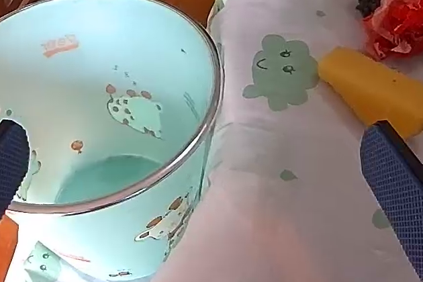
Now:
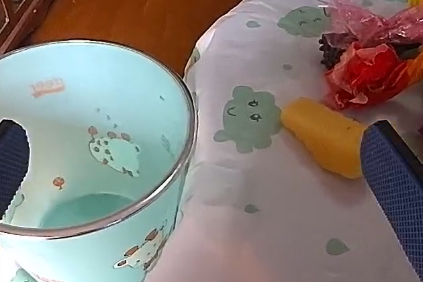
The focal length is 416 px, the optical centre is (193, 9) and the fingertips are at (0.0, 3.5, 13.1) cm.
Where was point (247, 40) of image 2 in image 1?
out of view
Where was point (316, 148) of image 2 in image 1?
[358, 104]
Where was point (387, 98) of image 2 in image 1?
out of view
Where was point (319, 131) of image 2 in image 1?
[360, 84]
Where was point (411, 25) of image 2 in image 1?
out of view
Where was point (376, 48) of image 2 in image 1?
out of view
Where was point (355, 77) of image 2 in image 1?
[398, 23]
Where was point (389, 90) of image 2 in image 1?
out of view
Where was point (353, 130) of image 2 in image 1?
[398, 83]
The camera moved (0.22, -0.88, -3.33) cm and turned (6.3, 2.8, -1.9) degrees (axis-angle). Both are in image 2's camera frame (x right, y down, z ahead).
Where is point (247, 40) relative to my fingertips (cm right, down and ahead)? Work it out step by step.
In image 1: out of view, so can't triangulate
Depth: about 38.0 cm
Right of the camera = (x - centre x) * depth / focal length = (247 - 193) * 38.0 / 416 = 4.9 cm
Down from the camera = (y - centre y) * depth / focal length = (40 - 9) * 38.0 / 416 = 2.8 cm
Offset = (right, down, depth) - fingertips = (4.9, 2.8, 38.0) - (0.0, 3.5, 13.1) = (4.9, -0.7, 24.9) cm
Would closing now pinch that exact spot? no
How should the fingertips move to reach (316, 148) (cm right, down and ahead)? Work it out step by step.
In image 1: (358, 104)
Lens distortion: too large to triangulate
Depth: about 25.4 cm
Right of the camera: about 8.1 cm
Down from the camera: about 9.1 cm
Offset = (right, down, depth) - fingertips = (8.1, 9.1, 25.4) - (0.0, 3.5, 13.1) = (8.1, 5.6, 12.3) cm
Would closing now pinch that exact spot? no
